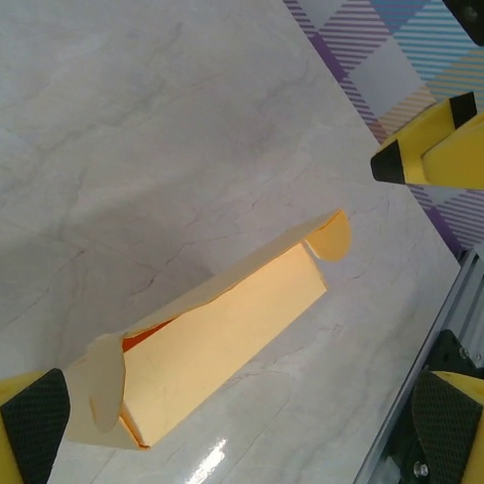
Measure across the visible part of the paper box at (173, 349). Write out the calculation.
Actual size: about 19.8 cm
Edge pixels: (71, 439), (330, 213)
Size in the image = sqrt((330 - 71)^2 + (439 - 213)^2) = 344 px
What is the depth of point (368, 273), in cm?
45.7
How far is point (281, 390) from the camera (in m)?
0.328
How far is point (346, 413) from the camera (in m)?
0.358
